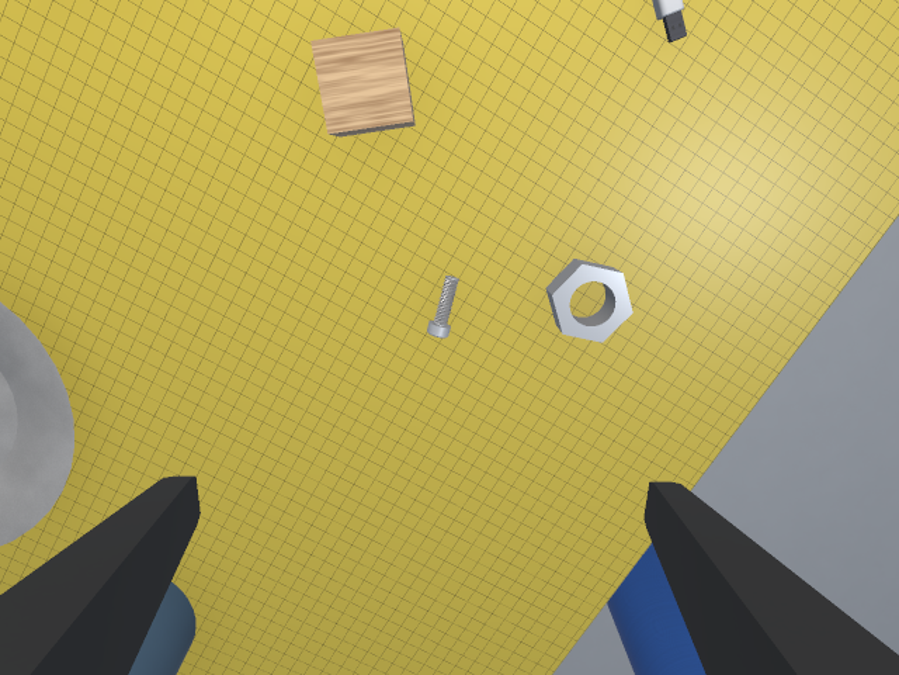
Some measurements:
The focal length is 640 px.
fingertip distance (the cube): 23.6 cm
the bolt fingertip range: 25.0 cm
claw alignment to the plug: Right 11.8 cm, up 9.6 cm
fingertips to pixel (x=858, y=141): Right 22.6 cm, up 3.8 cm, forward 26.2 cm
